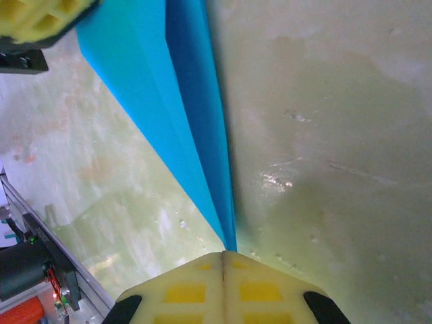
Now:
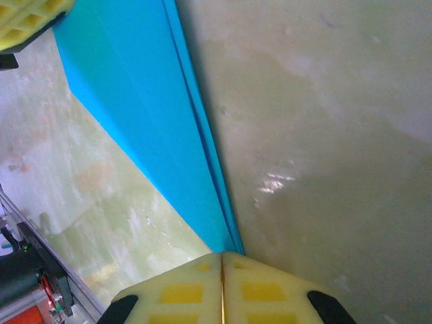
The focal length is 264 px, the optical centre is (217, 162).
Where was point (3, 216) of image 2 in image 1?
[6, 205]
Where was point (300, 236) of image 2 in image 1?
[376, 254]
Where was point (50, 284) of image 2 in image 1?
[56, 277]
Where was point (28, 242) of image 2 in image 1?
[34, 234]
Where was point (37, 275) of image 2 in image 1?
[43, 267]
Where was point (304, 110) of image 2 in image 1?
[403, 120]
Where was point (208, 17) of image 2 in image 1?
[288, 12]
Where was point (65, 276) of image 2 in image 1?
[74, 270]
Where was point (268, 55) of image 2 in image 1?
[364, 57]
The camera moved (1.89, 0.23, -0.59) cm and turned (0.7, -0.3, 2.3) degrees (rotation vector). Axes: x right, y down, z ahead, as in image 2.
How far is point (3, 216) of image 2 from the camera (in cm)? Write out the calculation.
Match in image 1: (6, 205)
Lens distortion: small
With the camera's turn undone = (6, 205) rotated by (-0.7, 0.3, -2.3) degrees = (10, 217)
Parallax in x = 10 - 3 = 7 px, too small to triangulate
Estimated depth: about 59.7 cm
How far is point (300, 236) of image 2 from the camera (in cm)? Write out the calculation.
Match in image 1: (376, 254)
Lens distortion: small
With the camera's turn undone = (376, 254) rotated by (-0.7, 0.3, -2.3) degrees = (382, 251)
Parallax in x = 382 - 300 = 82 px
Pixels from centre = 382 - 217 = 165 px
Depth = (focal length * move right - pixels from centre * move ahead) / parallax = (264 * 1.89 - 165 * (-0.59)) / 82 = (498.96 - (-97.35)) / 82 = 596.31 / 82 = 7.3 cm
